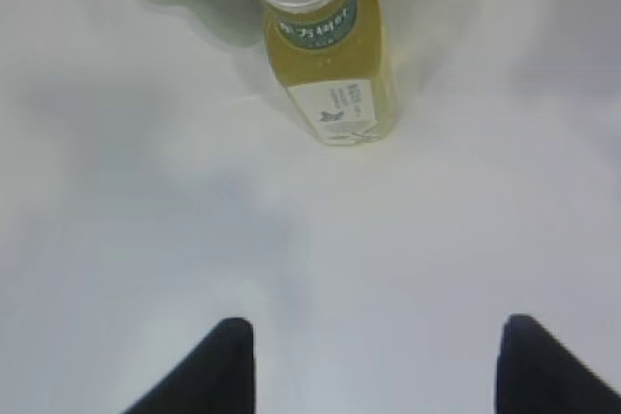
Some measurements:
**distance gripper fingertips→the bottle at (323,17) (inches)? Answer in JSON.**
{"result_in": 8}

